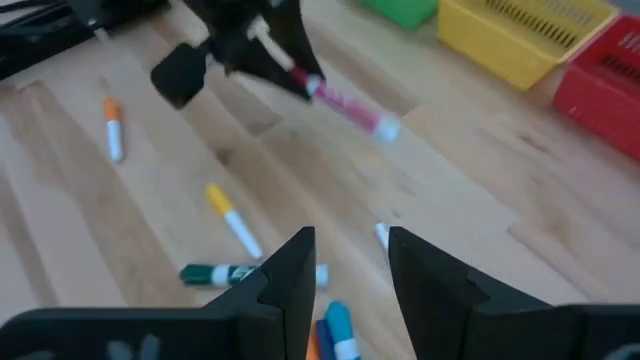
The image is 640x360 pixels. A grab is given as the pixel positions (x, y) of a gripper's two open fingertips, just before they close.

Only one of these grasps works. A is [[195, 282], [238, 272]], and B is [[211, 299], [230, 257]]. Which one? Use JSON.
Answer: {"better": "B", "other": "too_narrow"}

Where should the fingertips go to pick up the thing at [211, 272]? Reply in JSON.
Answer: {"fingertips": [[212, 300], [221, 256]]}

